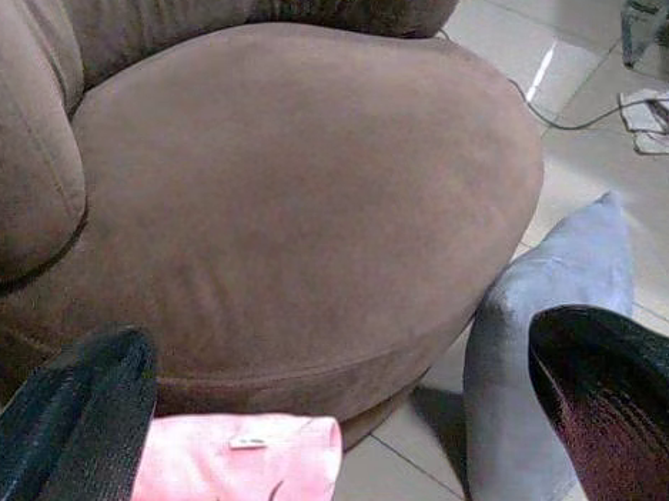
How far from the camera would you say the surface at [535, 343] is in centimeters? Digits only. 10.3
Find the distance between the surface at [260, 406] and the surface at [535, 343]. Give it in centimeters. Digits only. 41.3
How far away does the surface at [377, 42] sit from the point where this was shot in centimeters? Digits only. 85.6
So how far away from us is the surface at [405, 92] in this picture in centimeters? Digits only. 71.4
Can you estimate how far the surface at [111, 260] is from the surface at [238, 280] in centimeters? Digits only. 11.3
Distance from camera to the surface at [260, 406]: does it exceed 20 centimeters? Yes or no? Yes.
